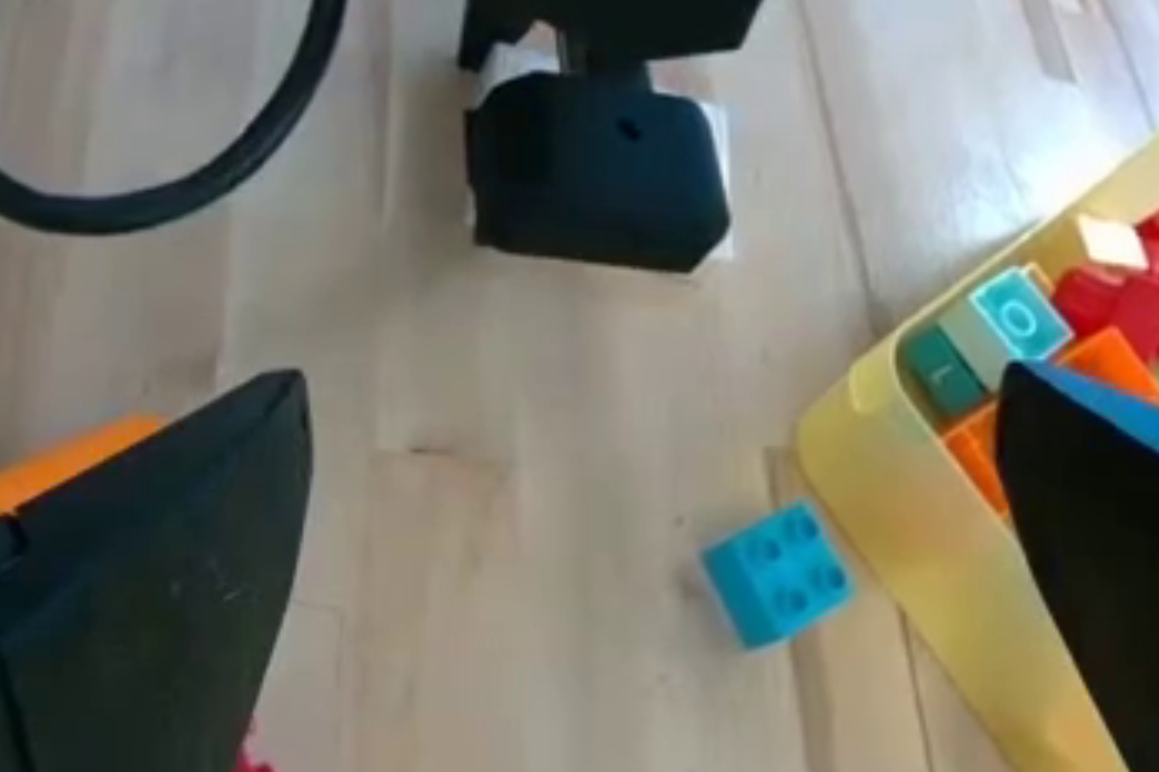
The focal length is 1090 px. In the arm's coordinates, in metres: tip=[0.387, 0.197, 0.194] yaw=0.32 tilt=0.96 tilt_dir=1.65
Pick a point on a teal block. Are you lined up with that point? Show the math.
Teal block: pixel (1007, 331)
Where the gripper would land if lowered vertically: (353, 725)
Offset right in the picture ≈ 0.206 m
Offset up in the picture ≈ 0.132 m
Picture right, in the arm's axes = (cos(yaw), sin(yaw)) = (cos(0.32), sin(0.32)) = (0.949, 0.315)
Picture up, in the arm's axes = (-sin(yaw), cos(yaw)) = (-0.315, 0.949)
Move = offset right × picture right + offset up × picture up = 0.206 × (0.949, 0.315) + 0.132 × (-0.315, 0.949) = (0.154, 0.190) m
New position = tip + move = (0.387, 0.197) + (0.154, 0.190) = (0.541, 0.387) m
Length of the move = √(0.154² + 0.190²) = 0.245 m
Lined up (within 0.02 m)? 0.245 ≥ 0.02, so no
